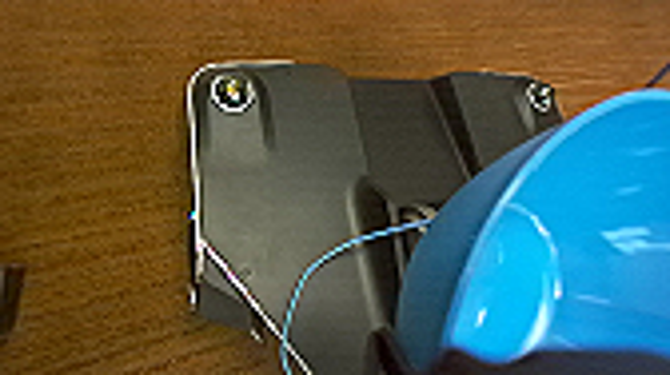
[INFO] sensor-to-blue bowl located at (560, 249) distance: 17.9 centimeters
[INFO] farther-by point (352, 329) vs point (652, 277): 24.5 centimeters
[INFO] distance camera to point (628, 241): 17.1 centimeters
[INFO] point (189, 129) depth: 46.1 centimeters
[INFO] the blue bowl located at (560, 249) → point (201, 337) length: 49.8 centimeters
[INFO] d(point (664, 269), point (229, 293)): 36.5 centimeters
